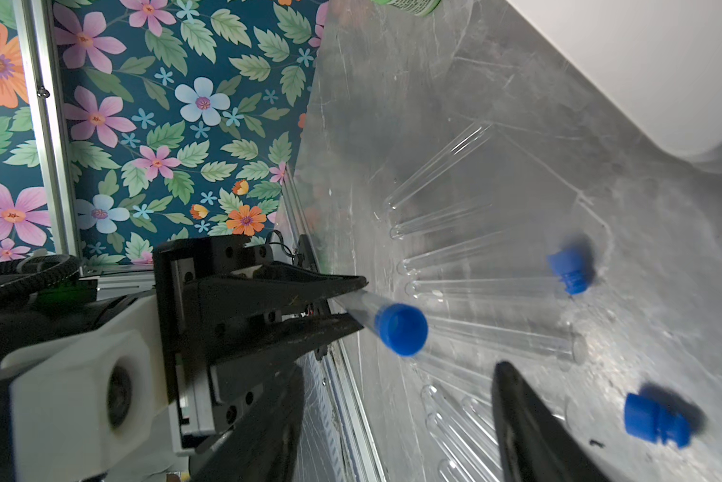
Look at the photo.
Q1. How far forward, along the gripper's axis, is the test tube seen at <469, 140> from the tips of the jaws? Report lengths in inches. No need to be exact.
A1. The test tube seen at <469, 140> is 7 inches ahead.

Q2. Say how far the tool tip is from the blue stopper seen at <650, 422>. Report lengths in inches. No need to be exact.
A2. About 5 inches.

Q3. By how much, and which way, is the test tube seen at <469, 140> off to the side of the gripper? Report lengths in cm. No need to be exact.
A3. Best guess: 6 centimetres to the right.

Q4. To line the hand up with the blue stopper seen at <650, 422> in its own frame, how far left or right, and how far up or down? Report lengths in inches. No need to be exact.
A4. The in-plane displacement from the gripper axis to the blue stopper seen at <650, 422> amounts to 4 inches to the right and 2 inches down.

